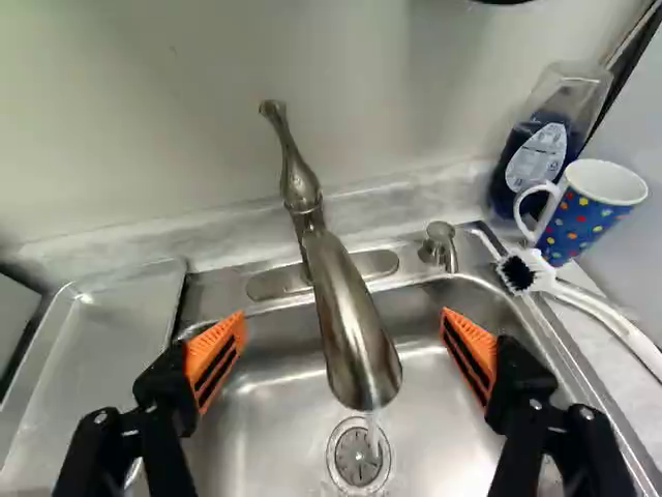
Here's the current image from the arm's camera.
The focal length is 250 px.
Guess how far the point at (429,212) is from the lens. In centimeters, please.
The point at (429,212) sits 46.2 cm from the camera.
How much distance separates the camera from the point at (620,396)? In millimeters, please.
The point at (620,396) has a depth from the camera of 278 mm.
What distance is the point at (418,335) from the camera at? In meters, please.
From the lens, the point at (418,335) is about 0.506 m away.
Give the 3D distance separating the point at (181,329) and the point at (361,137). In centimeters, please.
The vector from the point at (181,329) to the point at (361,137) has a length of 40.4 cm.
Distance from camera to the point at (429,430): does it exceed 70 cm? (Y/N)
N
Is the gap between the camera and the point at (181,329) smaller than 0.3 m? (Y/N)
N
